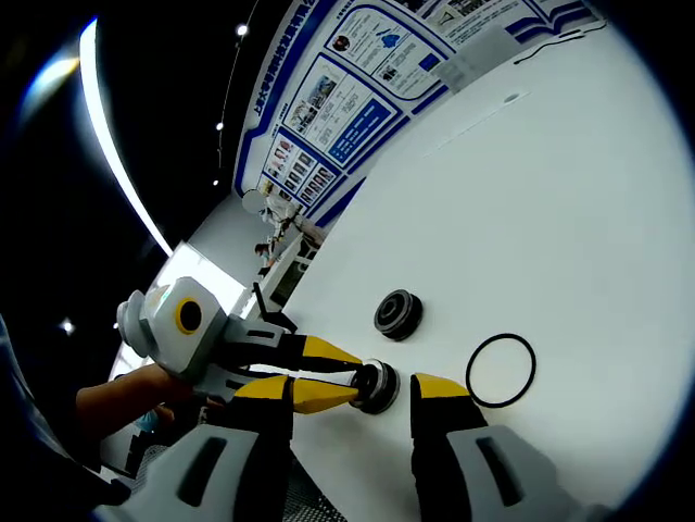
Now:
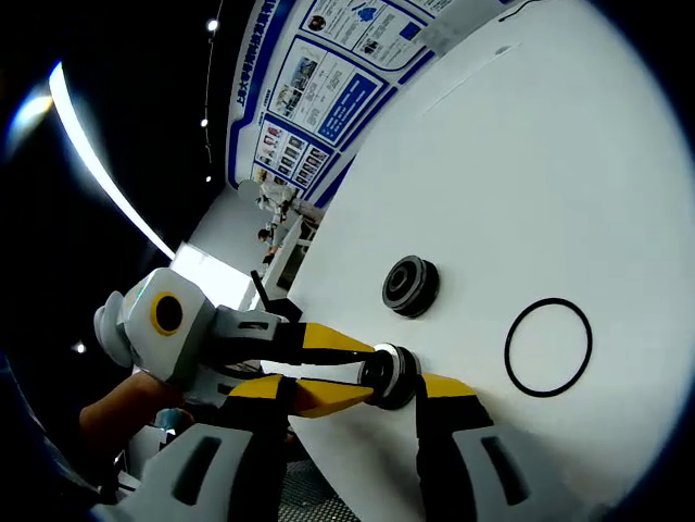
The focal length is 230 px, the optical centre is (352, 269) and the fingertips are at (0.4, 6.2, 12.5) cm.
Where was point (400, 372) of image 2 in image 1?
[383, 383]
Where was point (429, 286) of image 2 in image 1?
[413, 316]
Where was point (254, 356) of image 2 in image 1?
[259, 360]
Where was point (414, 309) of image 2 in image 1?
[399, 334]
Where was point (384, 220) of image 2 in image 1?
[382, 253]
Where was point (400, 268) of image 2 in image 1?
[391, 299]
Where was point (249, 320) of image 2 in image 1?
[256, 329]
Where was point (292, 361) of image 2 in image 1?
[291, 367]
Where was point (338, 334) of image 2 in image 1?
[333, 347]
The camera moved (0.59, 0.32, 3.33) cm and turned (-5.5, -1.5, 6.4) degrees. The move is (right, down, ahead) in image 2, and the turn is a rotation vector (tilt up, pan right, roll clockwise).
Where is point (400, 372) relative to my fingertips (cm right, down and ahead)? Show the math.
Same point in image 1: (383, 383)
Lens distortion: too large to triangulate
Estimated depth ≈ 11.7 cm
Right of the camera ≈ 2.7 cm
Down from the camera ≈ 5.8 cm
From the fingertips = (right, down, depth) - fingertips = (2.7, 5.8, 11.7) - (0.4, 6.2, 12.5) = (2.3, -0.4, -0.8) cm
Between the fingers? maybe
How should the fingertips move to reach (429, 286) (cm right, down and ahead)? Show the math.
Same point in image 1: (413, 316)
Lens distortion: small
Without the rotation = (413, 316) rotated by (5.5, 1.5, -6.4) degrees = (422, 286)
Disparity in x = 422 - 429 = -7 px, too small to triangulate
Estimated depth ≈ 14.4 cm
Right of the camera ≈ 5.1 cm
Down from the camera ≈ 1.1 cm
From the fingertips = (right, down, depth) - fingertips = (5.1, 1.1, 14.4) - (0.4, 6.2, 12.5) = (4.7, -5.1, 1.9) cm
Between the fingers? no
